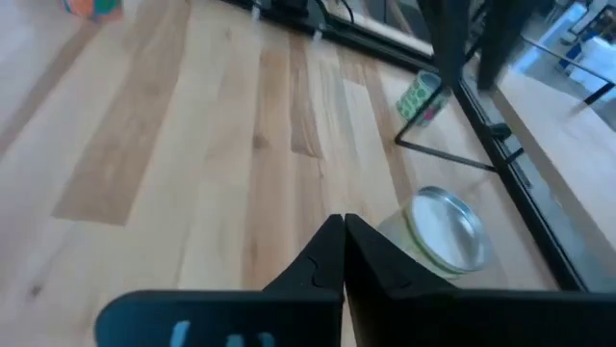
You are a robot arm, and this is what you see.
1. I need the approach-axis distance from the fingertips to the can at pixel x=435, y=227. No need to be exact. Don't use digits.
nine centimetres
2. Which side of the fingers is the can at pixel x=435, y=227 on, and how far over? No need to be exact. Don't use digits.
right seven centimetres
